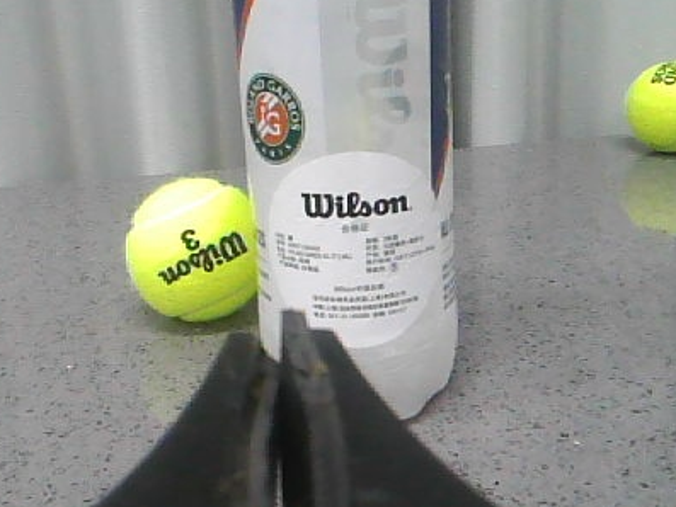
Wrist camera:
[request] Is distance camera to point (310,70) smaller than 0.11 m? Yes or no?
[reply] No.
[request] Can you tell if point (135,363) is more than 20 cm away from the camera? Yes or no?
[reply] Yes.
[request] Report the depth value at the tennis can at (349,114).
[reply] 26.2 cm.
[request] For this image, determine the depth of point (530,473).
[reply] 28.1 cm.
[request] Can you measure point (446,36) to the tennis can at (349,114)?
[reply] 4.3 cm.
